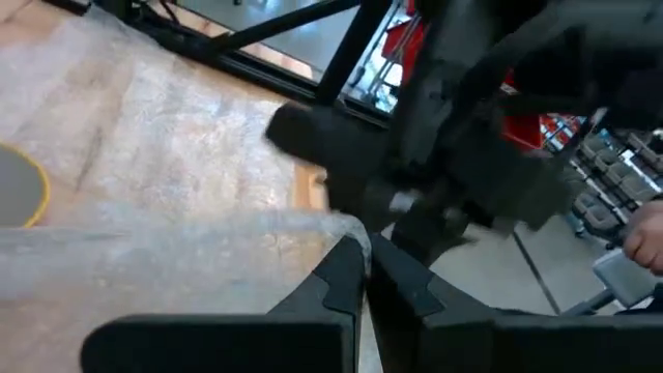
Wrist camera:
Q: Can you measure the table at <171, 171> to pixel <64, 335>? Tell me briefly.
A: That's roughly 18.6cm.
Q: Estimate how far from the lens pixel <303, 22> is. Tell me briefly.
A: Its depth is about 53.1cm.
